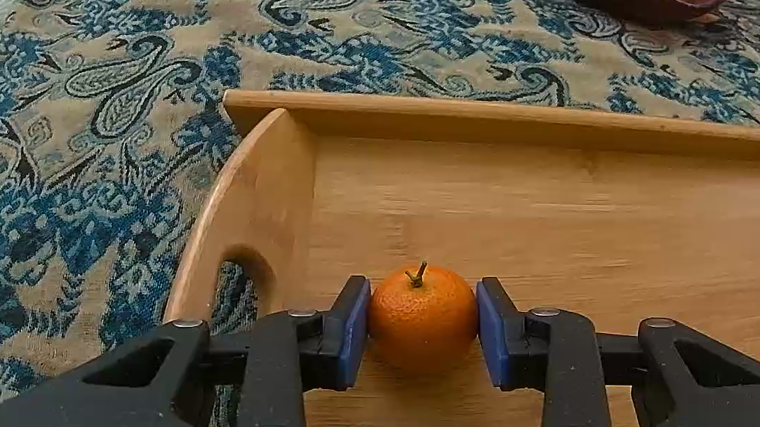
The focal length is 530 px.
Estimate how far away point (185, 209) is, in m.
0.194
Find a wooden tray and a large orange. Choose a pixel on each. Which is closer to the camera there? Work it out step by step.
Wooden tray: pixel (731, 231), depth ≈ 22.4 cm
Large orange: pixel (420, 316), depth ≈ 13.1 cm
Depths: 13.1 < 22.4
Answer: large orange
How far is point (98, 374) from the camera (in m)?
0.070
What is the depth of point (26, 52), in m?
0.256
